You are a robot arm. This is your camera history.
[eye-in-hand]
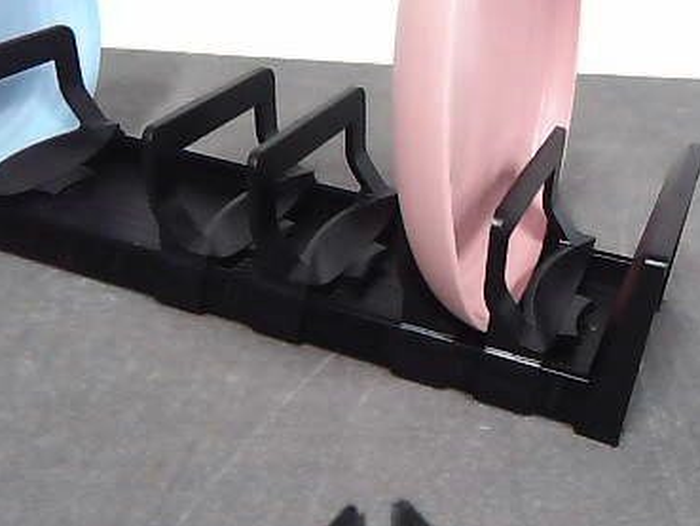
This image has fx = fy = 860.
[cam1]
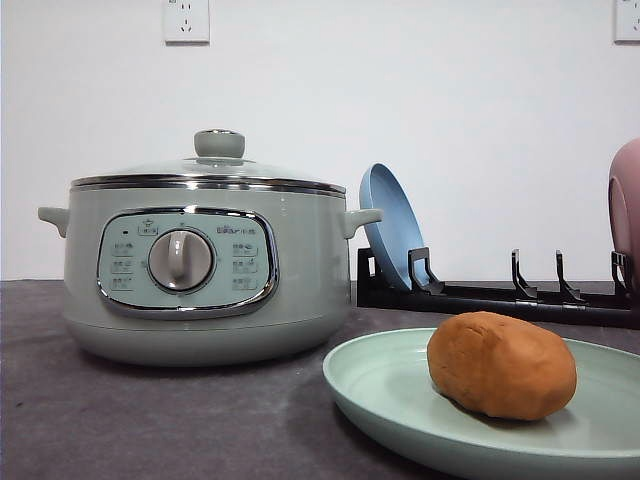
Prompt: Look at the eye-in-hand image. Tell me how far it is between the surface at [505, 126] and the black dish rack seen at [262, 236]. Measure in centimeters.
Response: 11.4 cm

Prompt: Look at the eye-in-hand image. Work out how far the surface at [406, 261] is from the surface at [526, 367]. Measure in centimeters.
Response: 6.2 cm

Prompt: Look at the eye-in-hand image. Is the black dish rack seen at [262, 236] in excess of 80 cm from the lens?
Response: no

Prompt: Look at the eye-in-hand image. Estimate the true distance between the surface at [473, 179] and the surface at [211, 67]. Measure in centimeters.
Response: 39.2 cm

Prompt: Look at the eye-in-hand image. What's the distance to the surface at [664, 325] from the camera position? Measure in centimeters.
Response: 38.8 cm

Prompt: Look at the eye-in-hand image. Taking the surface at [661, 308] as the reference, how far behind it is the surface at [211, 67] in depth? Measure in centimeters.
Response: 27.9 cm

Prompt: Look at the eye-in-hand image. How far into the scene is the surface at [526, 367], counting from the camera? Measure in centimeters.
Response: 32.0 cm

